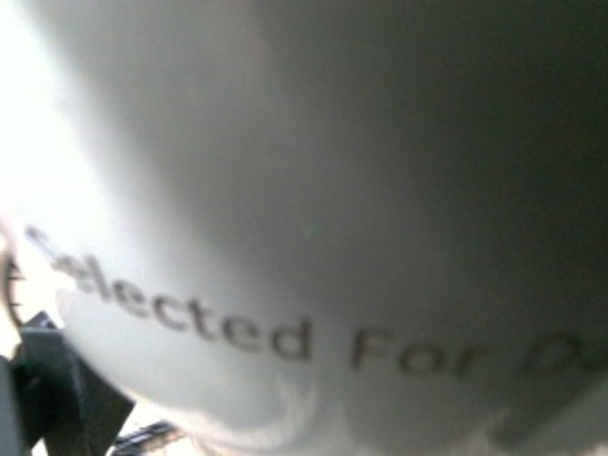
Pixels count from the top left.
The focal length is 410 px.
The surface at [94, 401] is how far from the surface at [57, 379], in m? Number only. 0.008
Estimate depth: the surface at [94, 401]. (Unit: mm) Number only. 73
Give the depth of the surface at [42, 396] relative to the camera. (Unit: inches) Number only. 2.7
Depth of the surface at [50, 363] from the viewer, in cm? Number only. 6.8
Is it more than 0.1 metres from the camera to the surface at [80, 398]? no
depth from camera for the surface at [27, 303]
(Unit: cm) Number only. 32.7
